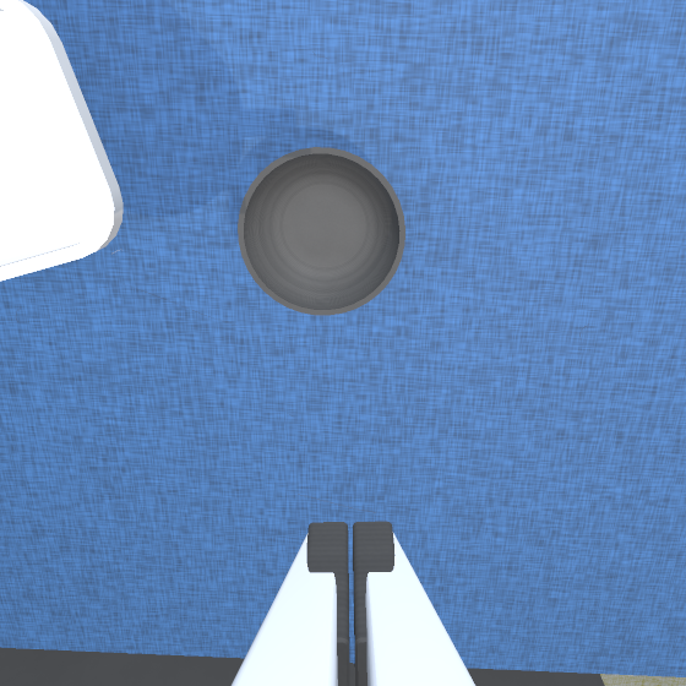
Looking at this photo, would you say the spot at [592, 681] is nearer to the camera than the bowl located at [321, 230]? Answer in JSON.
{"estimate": false}
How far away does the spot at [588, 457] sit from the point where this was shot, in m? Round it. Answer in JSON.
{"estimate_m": 0.37}
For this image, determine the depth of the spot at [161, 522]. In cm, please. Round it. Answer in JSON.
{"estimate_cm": 40}
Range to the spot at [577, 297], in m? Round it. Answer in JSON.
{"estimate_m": 0.33}
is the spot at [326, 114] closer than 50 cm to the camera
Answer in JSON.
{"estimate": true}
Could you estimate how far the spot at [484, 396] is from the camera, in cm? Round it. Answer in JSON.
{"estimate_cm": 36}
